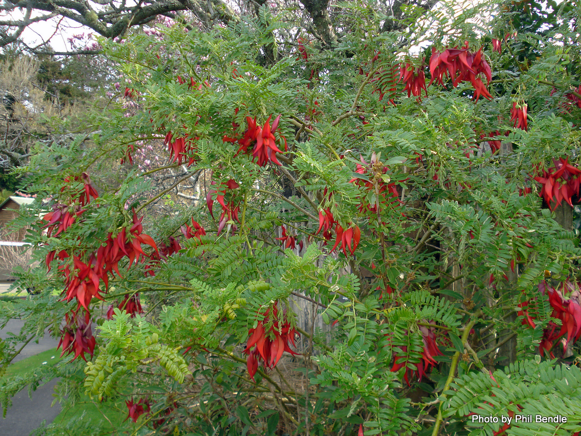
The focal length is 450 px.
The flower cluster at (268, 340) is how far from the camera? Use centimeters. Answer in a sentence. The camera is separated from the flower cluster at (268, 340) by 87.7 centimeters.
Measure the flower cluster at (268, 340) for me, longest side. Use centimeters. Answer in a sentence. The span of the flower cluster at (268, 340) along its longest direction is 15.6 centimeters.
